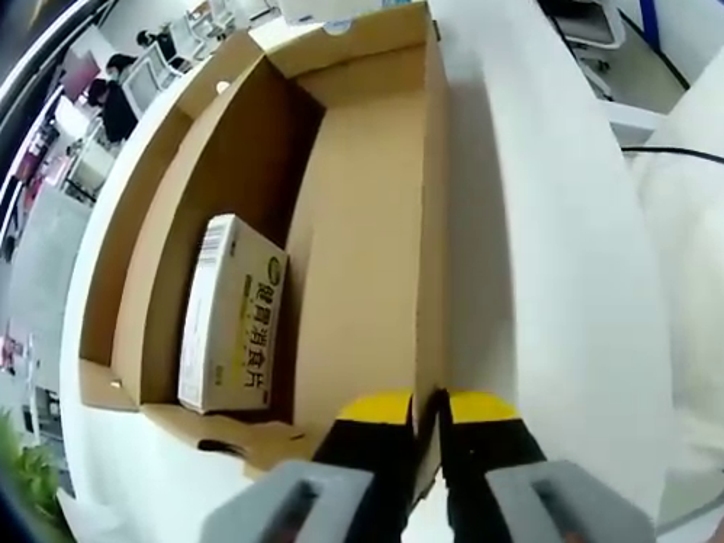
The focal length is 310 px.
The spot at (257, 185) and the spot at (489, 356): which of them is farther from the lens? the spot at (257, 185)
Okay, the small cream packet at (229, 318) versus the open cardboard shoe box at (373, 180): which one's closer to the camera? the small cream packet
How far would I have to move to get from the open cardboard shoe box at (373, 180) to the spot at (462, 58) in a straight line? 188 mm
